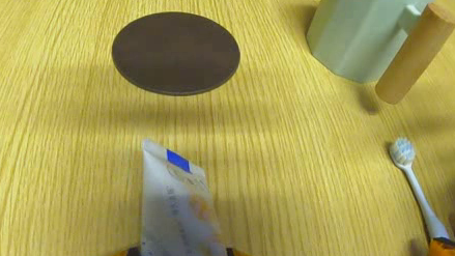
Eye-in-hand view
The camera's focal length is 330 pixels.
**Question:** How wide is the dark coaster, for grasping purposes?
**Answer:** 0.086 m

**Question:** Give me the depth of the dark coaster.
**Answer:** 0.214 m

